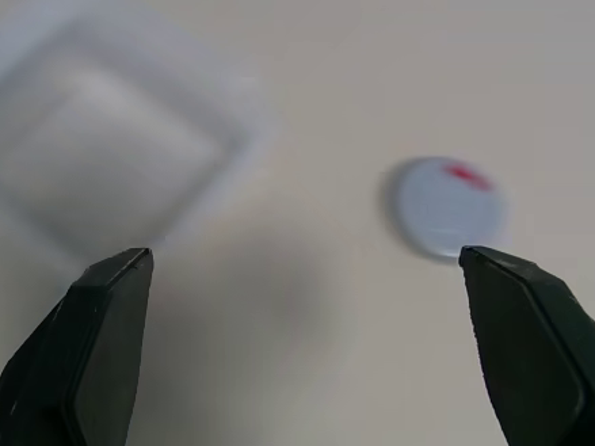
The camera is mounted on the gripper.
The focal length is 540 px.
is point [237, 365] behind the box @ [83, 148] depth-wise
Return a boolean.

false

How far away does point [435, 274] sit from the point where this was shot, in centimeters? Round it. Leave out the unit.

21

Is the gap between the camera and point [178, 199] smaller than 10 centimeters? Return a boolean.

false

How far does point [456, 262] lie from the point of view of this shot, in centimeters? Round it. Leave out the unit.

22

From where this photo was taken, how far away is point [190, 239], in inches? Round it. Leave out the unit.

8

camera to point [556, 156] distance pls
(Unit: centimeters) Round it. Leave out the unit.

25

